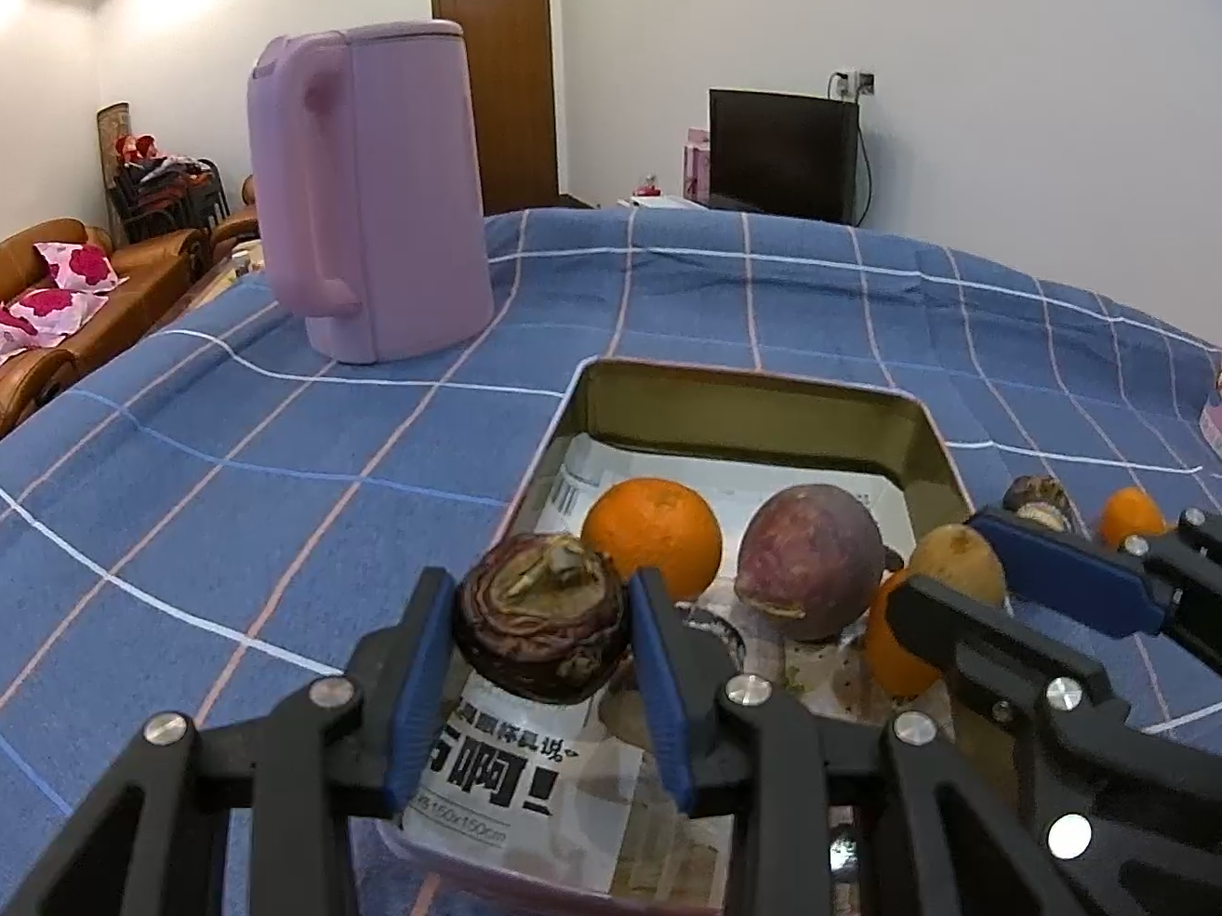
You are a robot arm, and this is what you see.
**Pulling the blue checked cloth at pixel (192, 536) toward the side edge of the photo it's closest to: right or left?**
left

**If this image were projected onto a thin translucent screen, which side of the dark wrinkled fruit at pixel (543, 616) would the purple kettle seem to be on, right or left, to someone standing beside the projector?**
left

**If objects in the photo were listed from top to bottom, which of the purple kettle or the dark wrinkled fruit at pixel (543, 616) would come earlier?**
the purple kettle

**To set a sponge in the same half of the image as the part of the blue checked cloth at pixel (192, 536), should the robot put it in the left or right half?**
left

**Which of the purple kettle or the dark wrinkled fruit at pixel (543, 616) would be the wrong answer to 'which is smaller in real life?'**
the purple kettle

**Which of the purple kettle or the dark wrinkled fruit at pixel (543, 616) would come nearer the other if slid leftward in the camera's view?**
the dark wrinkled fruit

